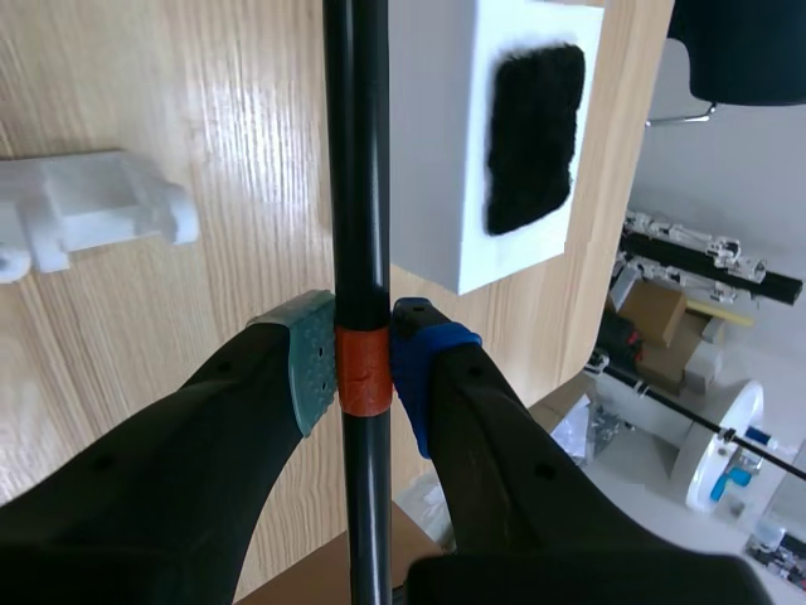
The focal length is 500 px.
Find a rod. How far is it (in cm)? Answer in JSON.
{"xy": [357, 24], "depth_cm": 8.8}
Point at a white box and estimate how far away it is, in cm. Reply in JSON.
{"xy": [448, 44], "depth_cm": 23.9}
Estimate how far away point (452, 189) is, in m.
0.266
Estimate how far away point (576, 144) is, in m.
0.303
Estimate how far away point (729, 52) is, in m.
0.804
